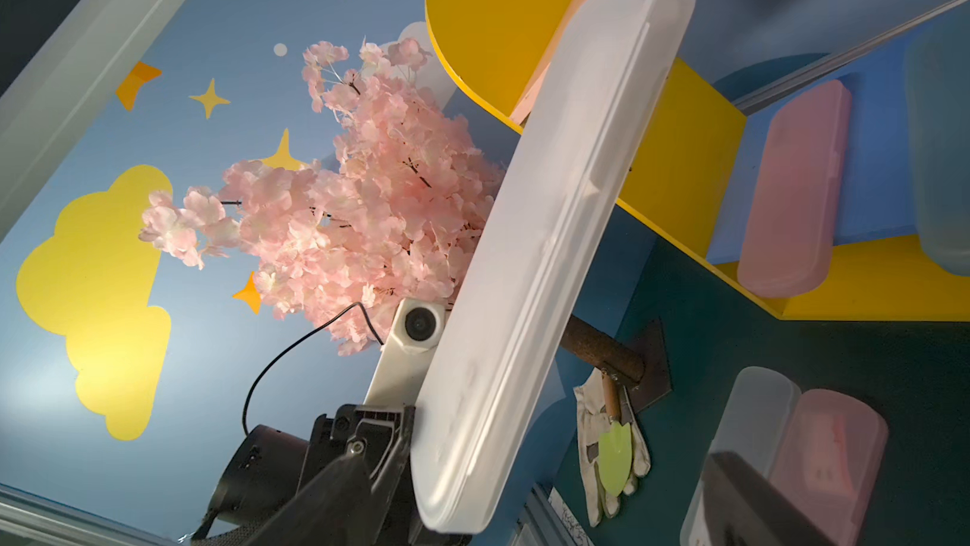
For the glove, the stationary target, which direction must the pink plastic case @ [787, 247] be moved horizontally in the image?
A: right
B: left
B
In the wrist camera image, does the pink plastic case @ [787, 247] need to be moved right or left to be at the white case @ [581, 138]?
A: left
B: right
A
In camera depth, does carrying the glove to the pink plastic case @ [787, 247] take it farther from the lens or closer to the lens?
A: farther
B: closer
B
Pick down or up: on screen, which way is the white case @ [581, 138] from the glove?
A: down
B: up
B
